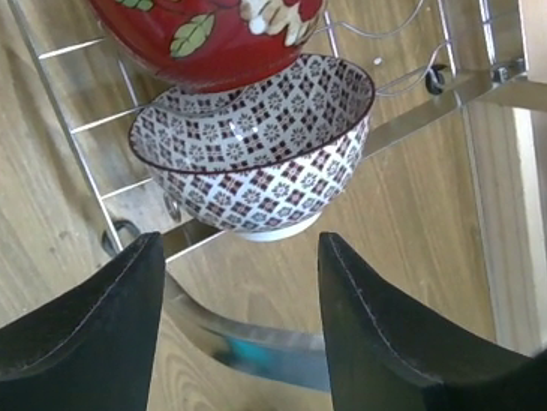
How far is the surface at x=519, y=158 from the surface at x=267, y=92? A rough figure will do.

0.22 metres

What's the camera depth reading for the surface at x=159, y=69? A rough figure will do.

0.24 metres

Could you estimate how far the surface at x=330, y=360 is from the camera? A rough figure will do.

0.12 metres

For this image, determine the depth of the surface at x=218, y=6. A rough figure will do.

0.21 metres

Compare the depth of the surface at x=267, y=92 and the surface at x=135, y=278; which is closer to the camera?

the surface at x=135, y=278

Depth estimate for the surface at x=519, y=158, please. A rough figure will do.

0.44 metres

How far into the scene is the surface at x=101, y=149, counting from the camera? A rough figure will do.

0.34 metres

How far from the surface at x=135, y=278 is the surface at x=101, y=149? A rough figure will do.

0.24 metres

